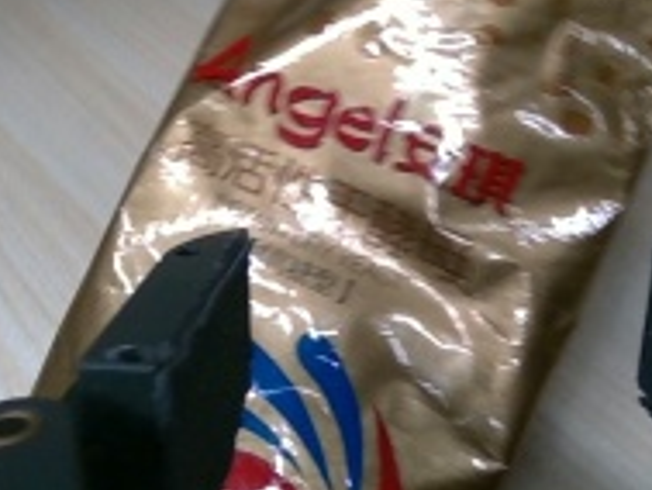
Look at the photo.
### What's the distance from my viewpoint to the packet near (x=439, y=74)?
13.3 cm or so.

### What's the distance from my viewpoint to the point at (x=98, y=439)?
6.9 cm or so.

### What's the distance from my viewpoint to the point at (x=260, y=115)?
14.4 cm or so.

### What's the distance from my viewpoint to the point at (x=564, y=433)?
13.7 cm or so.

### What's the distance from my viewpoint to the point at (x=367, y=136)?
13.5 cm or so.

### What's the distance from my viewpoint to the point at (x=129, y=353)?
7.1 cm or so.

